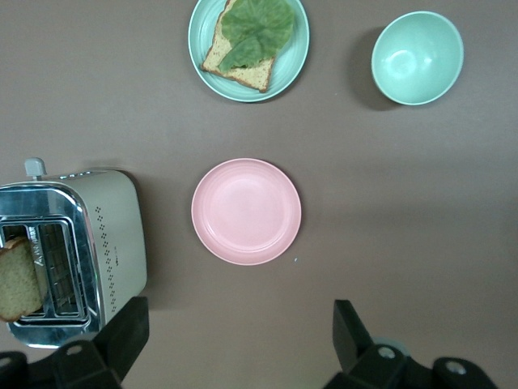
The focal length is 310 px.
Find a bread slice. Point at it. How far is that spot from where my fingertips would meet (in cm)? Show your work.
Where the fingertips would meet: pixel (241, 316), depth ≈ 16.4 cm
Bread slice: pixel (18, 279), depth ≈ 42.9 cm
Ahead = object depth - fingertip depth = 42.9 - 16.4 = 26.5 cm
Right of the fingertips ≈ -32.6 cm
Down from the fingertips ≈ 5.1 cm
Distance = sqrt(ahead^2 + right^2 + down^2) = sqrt(26.5^2 + (-32.6)^2 + 5.1^2) = 42.3 cm
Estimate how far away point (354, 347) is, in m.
0.115
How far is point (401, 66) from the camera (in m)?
0.521
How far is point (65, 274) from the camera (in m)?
0.455
